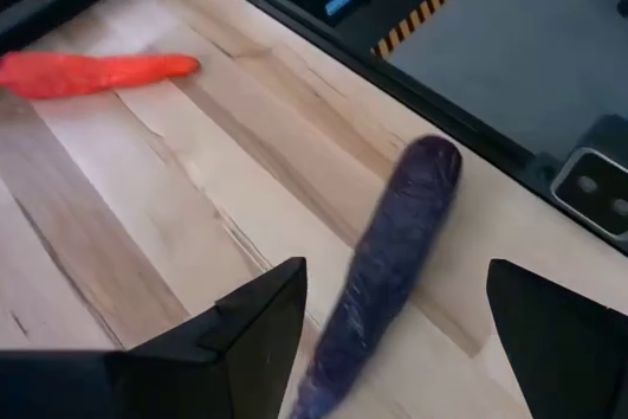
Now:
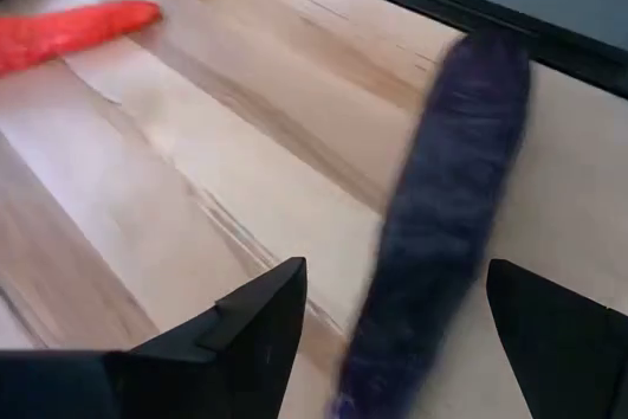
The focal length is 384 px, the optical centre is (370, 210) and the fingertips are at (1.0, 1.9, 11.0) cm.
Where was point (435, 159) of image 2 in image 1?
[389, 222]
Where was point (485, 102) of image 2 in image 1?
[425, 189]
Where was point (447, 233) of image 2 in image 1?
[391, 271]
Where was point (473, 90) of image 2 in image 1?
[419, 180]
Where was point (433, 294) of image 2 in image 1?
[378, 310]
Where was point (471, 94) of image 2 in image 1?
[417, 182]
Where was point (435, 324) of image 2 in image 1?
[377, 335]
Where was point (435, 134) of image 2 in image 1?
[392, 208]
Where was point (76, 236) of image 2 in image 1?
[125, 237]
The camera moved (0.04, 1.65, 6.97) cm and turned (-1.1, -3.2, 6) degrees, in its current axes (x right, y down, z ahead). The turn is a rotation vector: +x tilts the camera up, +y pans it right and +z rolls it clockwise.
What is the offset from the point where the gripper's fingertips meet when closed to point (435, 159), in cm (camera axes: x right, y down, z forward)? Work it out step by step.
In image 1: (389, 222)
Lens distortion: small
Corrected for the turn = (389, 222) rotated by (1.1, 3.2, -6) degrees = (411, 211)
Parallax in y = 211 - 159 = 52 px
Pixels from centre = 211 - 210 = 1 px
Depth = (focal length * move down - pixels from centre * move ahead) / parallax = (384 * 1.65 - 1 * 6.97) / 52 = (633.6 - 6.97) / 52 = 626.63 / 52 = 12.1 cm
Right of the camera = (x - centre x) * depth / focal length = (435 - 370) * 12.1 / 384 = 2.0 cm
Down from the camera = (y - centre y) * depth / focal length = (159 - 210) * 12.1 / 384 = -1.6 cm
From the fingertips = (right, down, depth) - fingertips = (2.0, -1.6, 12.1) - (1.0, 1.9, 11.0) = (1.0, -3.5, 1.1) cm
If I closed now, would that point be between the fingertips? no
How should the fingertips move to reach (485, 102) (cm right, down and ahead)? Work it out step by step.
In image 1: (425, 189)
Lens distortion: small
Corrected for the turn = (425, 189) rotated by (1.1, 3.2, -6) degrees = (444, 175)
Parallax in y = 175 - 102 = 73 px
Pixels from centre = 175 - 210 = -35 px
Depth = (focal length * move down - pixels from centre * move ahead) / parallax = (384 * 1.65 - (-35) * 6.97) / 73 = (633.6 - (-243.95)) / 73 = 877.55 / 73 = 12.0 cm
Right of the camera = (x - centre x) * depth / focal length = (485 - 370) * 12.0 / 384 = 3.6 cm
Down from the camera = (y - centre y) * depth / focal length = (102 - 210) * 12.0 / 384 = -3.4 cm
From the fingertips = (right, down, depth) - fingertips = (3.6, -3.4, 12.0) - (1.0, 1.9, 11.0) = (2.6, -5.3, 1.0) cm
If I closed now, would that point be between the fingertips? no
